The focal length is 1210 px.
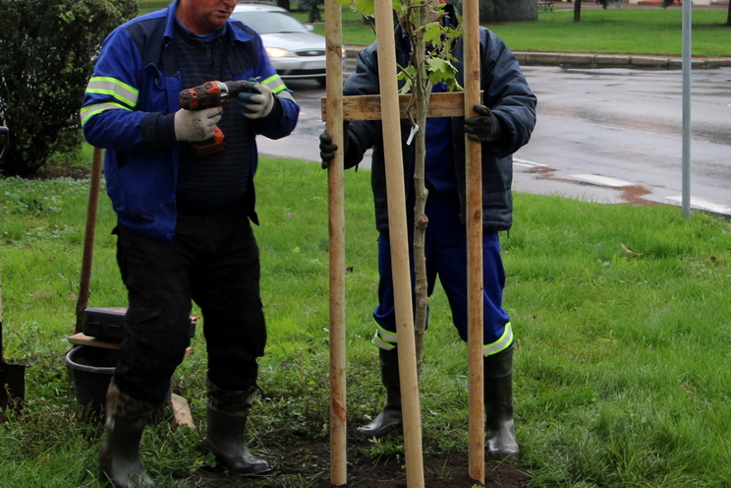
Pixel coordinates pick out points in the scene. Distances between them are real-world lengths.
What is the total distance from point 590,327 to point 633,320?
8.8 inches

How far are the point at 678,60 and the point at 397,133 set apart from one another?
22763 mm

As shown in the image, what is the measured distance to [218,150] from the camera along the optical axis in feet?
13.6

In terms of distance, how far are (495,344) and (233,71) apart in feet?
4.60

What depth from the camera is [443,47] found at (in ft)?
13.5

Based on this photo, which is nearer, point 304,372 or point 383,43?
point 383,43

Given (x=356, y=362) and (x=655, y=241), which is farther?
(x=655, y=241)

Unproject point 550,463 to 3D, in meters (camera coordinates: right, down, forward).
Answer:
(0.68, 0.79, 4.43)

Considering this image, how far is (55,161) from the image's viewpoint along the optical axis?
38.8ft

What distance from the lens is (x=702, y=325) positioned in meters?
6.10

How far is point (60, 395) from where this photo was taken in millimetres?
5229

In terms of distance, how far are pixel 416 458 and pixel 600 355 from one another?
83.2 inches

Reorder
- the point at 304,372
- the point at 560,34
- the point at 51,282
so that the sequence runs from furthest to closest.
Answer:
the point at 560,34 > the point at 51,282 > the point at 304,372

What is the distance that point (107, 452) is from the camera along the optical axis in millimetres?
4285

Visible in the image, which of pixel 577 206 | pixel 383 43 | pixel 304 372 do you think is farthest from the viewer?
pixel 577 206

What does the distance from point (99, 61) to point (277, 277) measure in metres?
3.50

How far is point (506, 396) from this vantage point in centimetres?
464

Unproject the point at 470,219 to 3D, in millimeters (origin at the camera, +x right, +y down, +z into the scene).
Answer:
(350, -81, 4027)

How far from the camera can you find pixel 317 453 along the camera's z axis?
470 cm

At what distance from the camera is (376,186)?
181 inches

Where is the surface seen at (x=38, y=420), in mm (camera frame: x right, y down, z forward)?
(-1254, 673, 4835)

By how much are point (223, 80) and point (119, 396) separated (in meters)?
1.13

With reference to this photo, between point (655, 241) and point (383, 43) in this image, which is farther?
point (655, 241)
